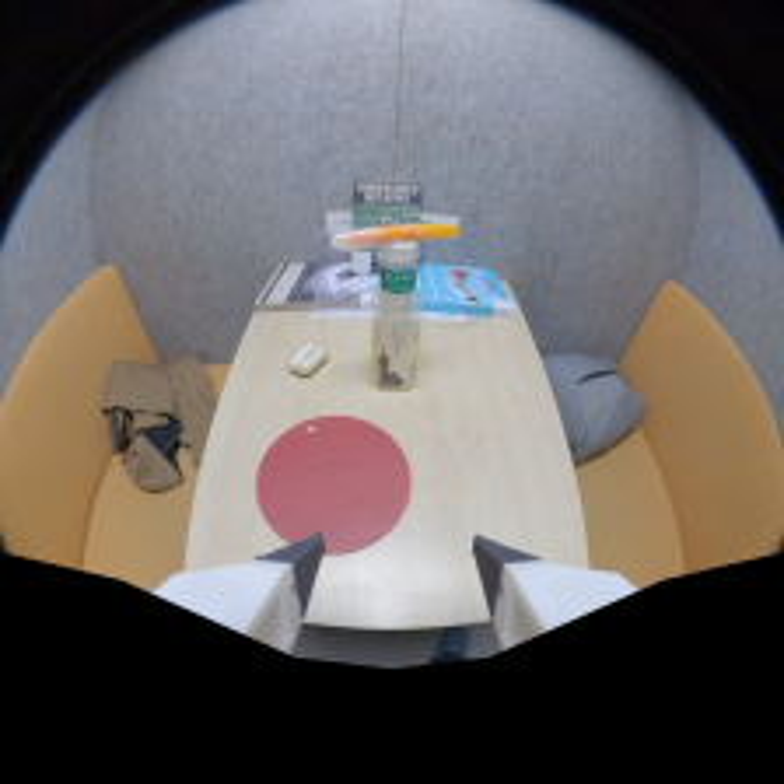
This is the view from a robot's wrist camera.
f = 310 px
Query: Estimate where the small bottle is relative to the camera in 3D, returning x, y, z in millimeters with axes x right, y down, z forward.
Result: (6, -102, 329)
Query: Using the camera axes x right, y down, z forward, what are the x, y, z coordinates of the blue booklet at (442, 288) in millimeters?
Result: (103, -216, 595)
